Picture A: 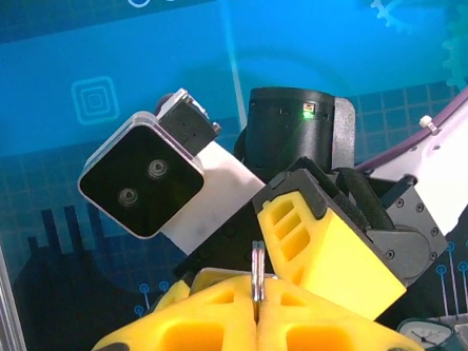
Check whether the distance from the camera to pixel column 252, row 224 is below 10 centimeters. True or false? false
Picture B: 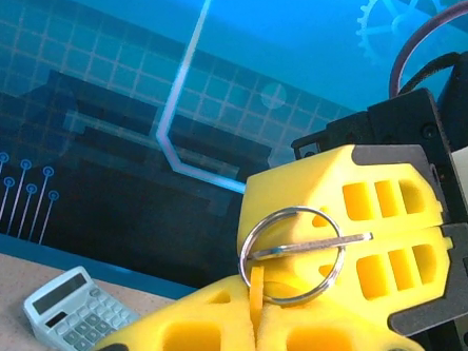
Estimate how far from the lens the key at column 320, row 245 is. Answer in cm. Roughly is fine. 9 centimeters
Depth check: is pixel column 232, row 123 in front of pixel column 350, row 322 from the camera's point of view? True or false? false
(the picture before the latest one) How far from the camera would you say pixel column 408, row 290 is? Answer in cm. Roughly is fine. 70 centimeters
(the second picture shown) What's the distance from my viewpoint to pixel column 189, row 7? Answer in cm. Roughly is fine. 62 centimeters
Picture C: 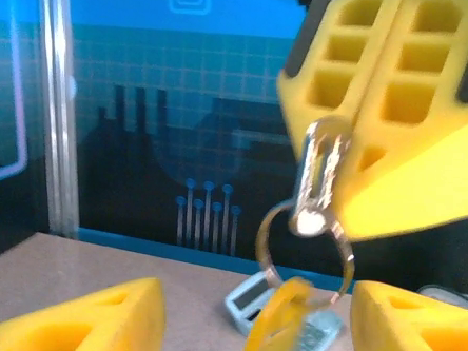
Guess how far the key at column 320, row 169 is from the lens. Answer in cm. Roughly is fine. 8 centimeters
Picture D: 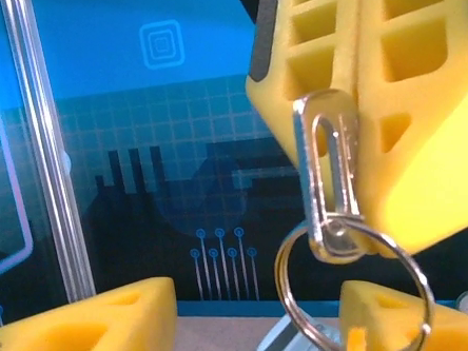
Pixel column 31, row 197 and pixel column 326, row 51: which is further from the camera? pixel column 31, row 197
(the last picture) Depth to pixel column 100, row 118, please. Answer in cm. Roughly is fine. 76 centimeters
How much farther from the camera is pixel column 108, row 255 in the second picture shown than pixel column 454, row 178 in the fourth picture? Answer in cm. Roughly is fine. 69 centimeters
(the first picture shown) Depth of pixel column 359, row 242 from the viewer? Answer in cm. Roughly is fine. 13 centimeters
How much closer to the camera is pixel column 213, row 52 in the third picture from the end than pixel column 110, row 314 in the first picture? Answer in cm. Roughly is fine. 13 centimeters
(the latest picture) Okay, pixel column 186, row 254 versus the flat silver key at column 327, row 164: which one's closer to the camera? the flat silver key at column 327, row 164
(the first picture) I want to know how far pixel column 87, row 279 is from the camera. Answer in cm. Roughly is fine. 76 centimeters
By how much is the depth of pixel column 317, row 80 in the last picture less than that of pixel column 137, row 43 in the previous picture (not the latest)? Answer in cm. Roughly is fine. 65 centimeters
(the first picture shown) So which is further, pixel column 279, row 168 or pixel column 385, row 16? pixel column 385, row 16
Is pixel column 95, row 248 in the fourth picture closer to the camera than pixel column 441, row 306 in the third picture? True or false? false
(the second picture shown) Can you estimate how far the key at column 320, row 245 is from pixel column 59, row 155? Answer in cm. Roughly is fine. 67 centimeters
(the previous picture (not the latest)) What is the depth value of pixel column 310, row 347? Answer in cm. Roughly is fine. 54 centimeters
